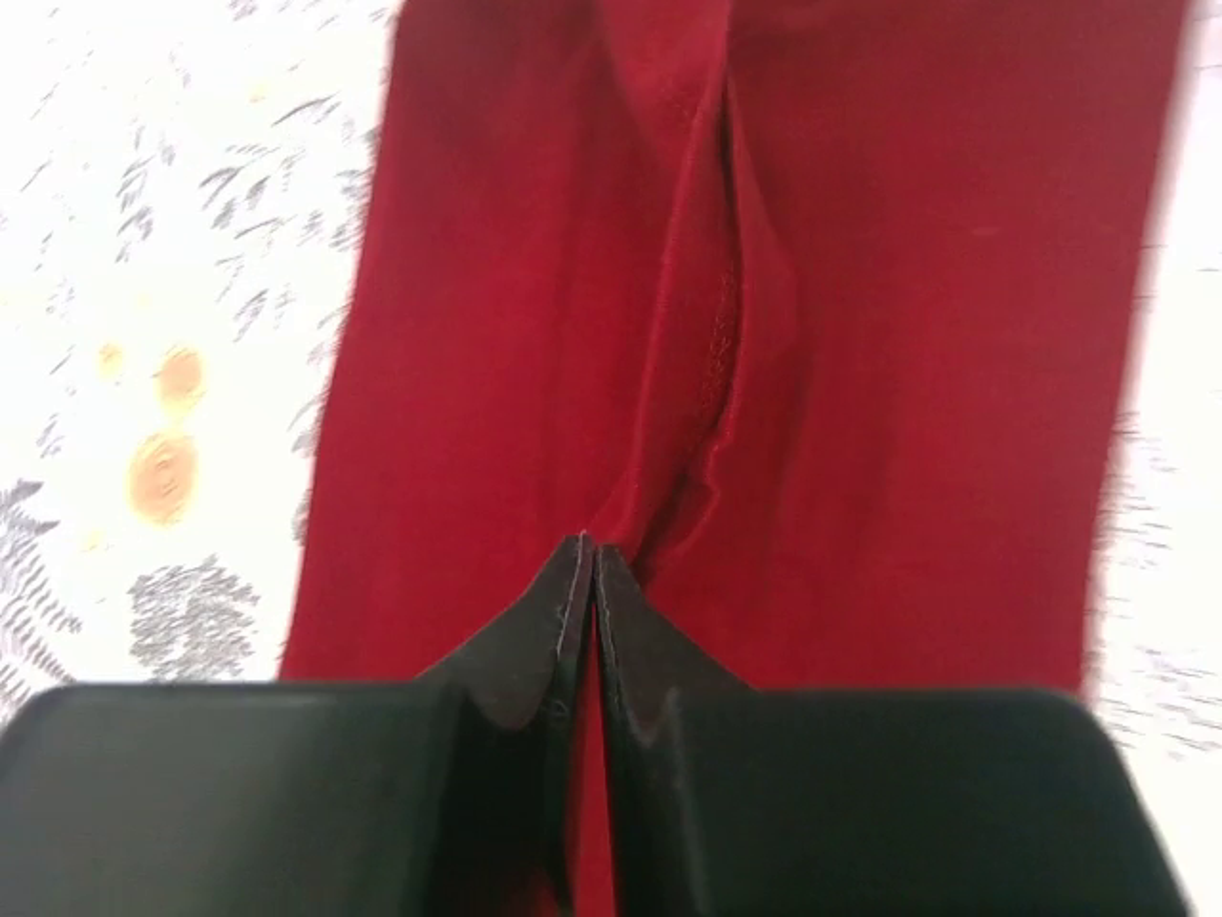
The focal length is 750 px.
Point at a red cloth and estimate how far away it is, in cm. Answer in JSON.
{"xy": [745, 291], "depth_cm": 23.0}
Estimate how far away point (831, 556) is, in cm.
22.1
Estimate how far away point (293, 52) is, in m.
0.30
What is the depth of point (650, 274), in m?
0.25
